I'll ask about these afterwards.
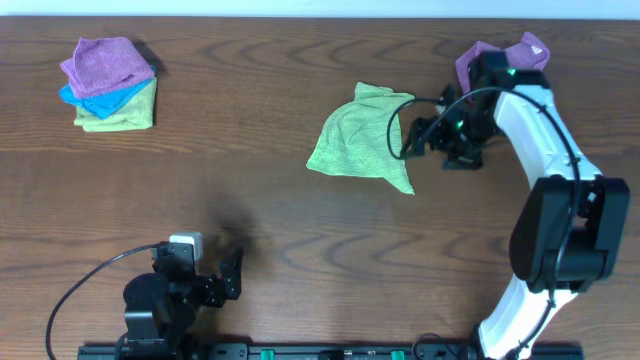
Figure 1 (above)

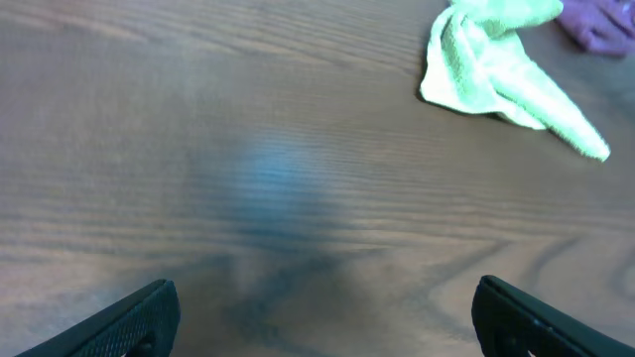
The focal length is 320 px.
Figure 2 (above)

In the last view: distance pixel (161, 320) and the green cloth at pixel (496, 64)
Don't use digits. Forty-one centimetres
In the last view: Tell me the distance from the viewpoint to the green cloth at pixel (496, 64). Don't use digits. Thirty-seven centimetres
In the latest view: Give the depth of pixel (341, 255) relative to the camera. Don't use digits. Twenty-one centimetres
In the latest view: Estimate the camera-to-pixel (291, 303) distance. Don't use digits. Nineteen centimetres
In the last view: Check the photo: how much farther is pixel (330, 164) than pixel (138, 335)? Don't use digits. Seventeen centimetres
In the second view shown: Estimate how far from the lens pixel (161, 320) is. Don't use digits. Nine centimetres
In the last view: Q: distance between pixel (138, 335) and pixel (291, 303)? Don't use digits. Twelve centimetres
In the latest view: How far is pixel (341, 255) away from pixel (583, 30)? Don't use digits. Fifty-six centimetres
